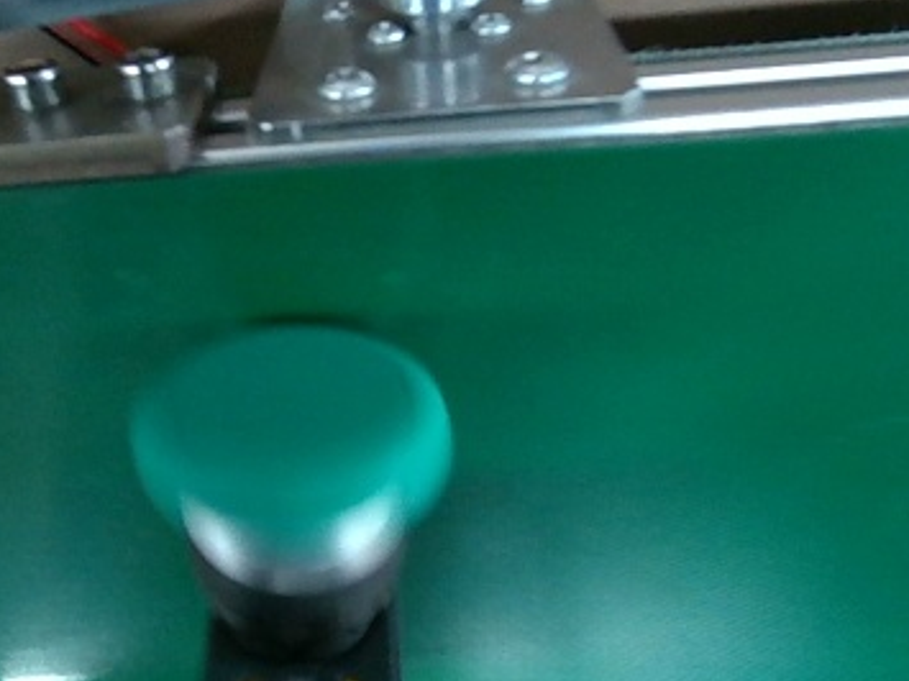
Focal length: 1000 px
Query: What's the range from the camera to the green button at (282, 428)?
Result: The depth is 130 mm.
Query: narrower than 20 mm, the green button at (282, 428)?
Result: no
